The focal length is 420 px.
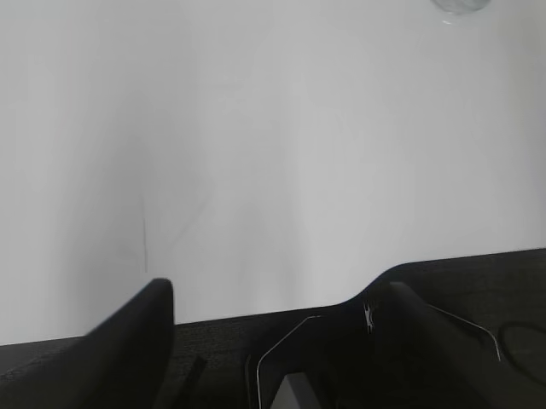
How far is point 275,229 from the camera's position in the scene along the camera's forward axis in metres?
0.312

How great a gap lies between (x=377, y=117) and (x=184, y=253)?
0.602ft

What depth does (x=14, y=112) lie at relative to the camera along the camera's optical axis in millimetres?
325

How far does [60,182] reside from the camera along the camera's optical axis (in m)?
0.316

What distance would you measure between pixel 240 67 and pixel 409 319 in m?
0.282

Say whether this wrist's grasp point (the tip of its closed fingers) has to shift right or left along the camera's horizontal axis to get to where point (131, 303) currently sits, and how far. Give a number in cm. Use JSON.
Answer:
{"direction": "left", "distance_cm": 3.6}

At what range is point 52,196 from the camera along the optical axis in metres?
0.314

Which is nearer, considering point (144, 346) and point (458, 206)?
point (144, 346)

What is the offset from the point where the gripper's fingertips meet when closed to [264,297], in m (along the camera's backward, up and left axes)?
(-0.184, -0.046, 0.009)

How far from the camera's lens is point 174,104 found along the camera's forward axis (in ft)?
1.087

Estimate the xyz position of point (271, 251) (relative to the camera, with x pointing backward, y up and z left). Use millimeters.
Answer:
(-308, -45, 1)

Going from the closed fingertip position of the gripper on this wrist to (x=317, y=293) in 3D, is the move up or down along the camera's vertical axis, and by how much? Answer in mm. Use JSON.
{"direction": "down", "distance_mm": 43}

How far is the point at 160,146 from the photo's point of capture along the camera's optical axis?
1.060 feet

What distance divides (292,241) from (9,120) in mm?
234

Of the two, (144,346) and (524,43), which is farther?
(524,43)

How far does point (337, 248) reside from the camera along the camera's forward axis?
312 mm

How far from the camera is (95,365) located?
7.6 centimetres

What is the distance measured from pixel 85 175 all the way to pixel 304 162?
0.543 feet

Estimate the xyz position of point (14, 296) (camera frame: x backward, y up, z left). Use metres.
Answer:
(-0.300, -0.075, 0.183)

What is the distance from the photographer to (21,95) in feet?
1.077

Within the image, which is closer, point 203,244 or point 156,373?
point 156,373

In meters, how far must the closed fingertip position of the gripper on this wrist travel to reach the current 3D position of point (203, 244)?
0.195

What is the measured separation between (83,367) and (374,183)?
0.275m

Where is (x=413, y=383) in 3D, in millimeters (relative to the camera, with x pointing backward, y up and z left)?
(-97, -44, -32)

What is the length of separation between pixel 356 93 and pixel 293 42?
6.7 cm
